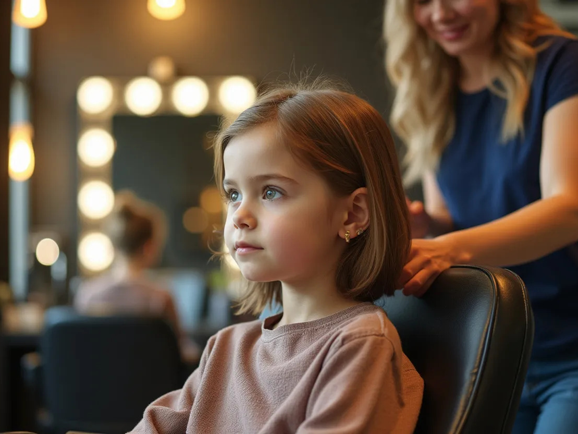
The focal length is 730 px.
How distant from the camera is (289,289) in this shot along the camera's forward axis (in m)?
1.06

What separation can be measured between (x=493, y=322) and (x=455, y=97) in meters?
0.74

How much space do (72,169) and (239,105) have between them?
1.09 m

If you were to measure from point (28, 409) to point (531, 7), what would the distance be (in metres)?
2.94

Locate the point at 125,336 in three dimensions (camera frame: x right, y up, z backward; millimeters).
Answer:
(-530, -387, -2360)

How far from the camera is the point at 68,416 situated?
250 cm

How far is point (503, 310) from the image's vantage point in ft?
2.87

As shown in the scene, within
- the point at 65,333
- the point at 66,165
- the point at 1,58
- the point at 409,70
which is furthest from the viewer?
the point at 66,165

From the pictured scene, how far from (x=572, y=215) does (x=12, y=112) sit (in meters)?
3.67

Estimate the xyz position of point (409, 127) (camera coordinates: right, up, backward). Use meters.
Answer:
(0.26, 0.19, -1.57)

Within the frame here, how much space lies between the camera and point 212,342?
3.68ft

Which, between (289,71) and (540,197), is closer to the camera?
(540,197)

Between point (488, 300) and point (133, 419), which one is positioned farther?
point (133, 419)

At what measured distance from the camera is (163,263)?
420 cm

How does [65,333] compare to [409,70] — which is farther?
[65,333]

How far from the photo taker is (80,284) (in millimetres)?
4203

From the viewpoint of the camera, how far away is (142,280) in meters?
3.07

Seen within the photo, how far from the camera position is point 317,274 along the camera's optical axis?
3.40 ft

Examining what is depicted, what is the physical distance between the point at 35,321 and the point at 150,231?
0.73 metres

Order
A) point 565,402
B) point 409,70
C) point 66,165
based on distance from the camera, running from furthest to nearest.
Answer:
point 66,165
point 409,70
point 565,402

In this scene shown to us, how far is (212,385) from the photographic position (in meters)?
1.06

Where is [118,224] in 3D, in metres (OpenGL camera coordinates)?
(-0.74, -0.03, -3.17)

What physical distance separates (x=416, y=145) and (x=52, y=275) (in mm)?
3051
